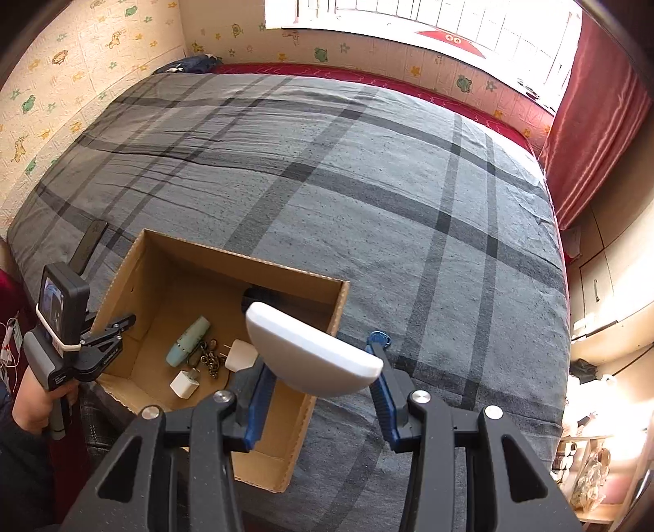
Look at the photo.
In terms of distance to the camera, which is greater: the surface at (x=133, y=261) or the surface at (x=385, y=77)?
the surface at (x=385, y=77)
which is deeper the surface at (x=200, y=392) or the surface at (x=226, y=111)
the surface at (x=226, y=111)
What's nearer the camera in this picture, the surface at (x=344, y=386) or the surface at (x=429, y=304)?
the surface at (x=344, y=386)
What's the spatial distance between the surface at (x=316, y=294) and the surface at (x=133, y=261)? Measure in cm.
26.4 centimeters
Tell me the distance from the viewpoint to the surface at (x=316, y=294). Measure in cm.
28.4 centimeters
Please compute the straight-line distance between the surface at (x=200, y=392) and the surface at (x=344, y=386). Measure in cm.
31.0 centimeters
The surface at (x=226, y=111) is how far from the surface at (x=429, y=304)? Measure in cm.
79.4 centimeters
